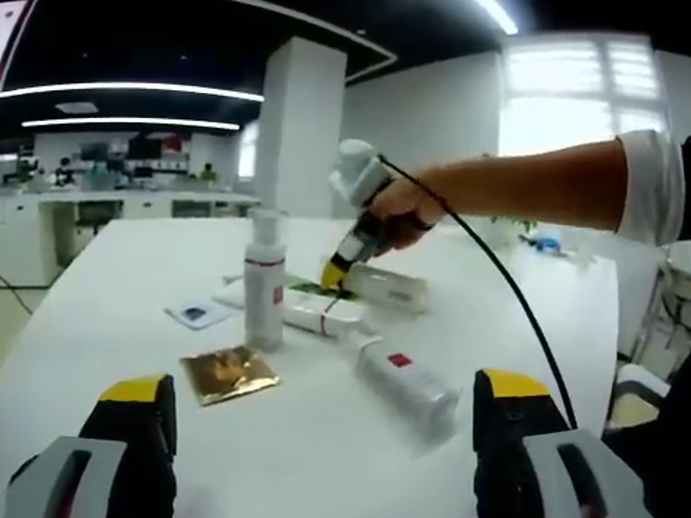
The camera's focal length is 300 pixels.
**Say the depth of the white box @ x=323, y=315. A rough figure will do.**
About 28 centimetres from the camera.

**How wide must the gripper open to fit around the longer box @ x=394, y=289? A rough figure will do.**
I'd put it at 5 centimetres.

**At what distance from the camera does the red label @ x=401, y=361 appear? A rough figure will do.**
Looks like 20 centimetres.

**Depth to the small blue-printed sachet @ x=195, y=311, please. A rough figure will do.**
About 30 centimetres.

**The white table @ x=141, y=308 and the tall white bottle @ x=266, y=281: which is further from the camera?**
Probably the white table.

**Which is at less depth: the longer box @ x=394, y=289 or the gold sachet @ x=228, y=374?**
The gold sachet is in front.

